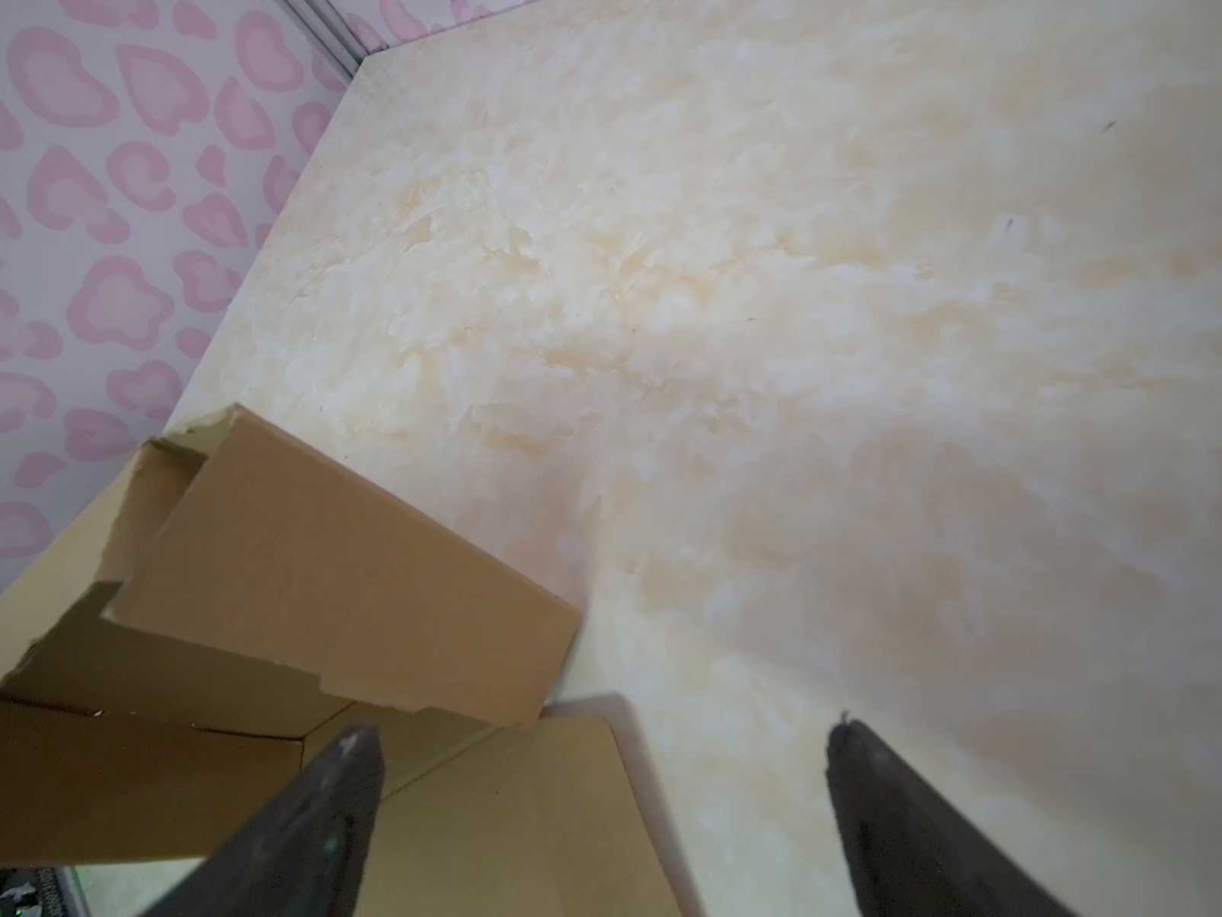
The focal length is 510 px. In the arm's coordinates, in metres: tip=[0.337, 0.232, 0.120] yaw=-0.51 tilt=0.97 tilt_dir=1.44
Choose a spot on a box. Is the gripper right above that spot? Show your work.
Box: at (250, 606)
Going straight down, the gripper lands at: (749, 730)
Offset right in the image ≈ -0.091 m
Offset up in the image ≈ 0.028 m
Image right, in the arm's axes = (cos(yaw), sin(yaw)) = (cos(-0.51), sin(-0.51)) = (0.873, -0.488)
Image up, in the arm's axes = (-sin(yaw), cos(yaw)) = (0.488, 0.873)
Move = offset right · image right + offset up · image up = -0.091 · (0.873, -0.488) + 0.028 · (0.488, 0.873) = (-0.066, 0.069) m
New position = tip + move = (0.337, 0.232) + (-0.066, 0.069) = (0.271, 0.301) m
Distance to move = √((-0.066)² + 0.069²) = 0.095 m
Lined up (within 0.02 m)? 0.095 ≥ 0.02, so no
